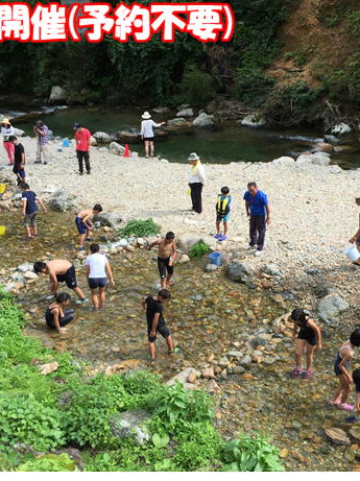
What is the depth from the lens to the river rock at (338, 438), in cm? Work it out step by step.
Edge pixels: (324, 436), (349, 439)
Real span parallel to the image plane: about 37.4 cm
Span in pixels = sqrt((349 - 324)^2 + (439 - 436)^2) = 25 px
Focal length: about 570 px
Distance = focal length * real span / span in pixels = 570 * 37.4 / 25 = 852.7 cm
